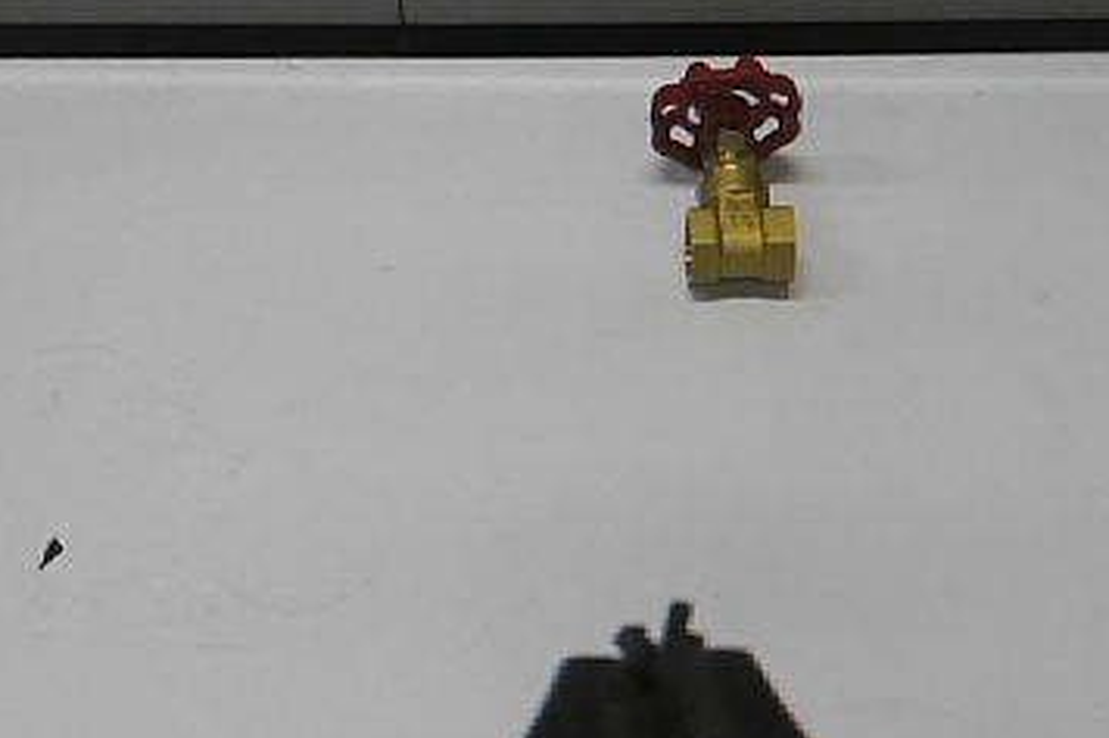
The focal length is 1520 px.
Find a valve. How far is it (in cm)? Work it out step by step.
Location: (718, 116)
Opposite edges: (725, 66), (725, 281)
Span in pixels = 281 − 66 = 215 px
Actual span ≈ 7.2 cm
Depth = focal length × actual span / span in pixels = 1520 × 7.2 / 215 = 50.9 cm
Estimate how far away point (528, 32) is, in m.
0.58
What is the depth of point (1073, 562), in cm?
42.3
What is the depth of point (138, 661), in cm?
39.3
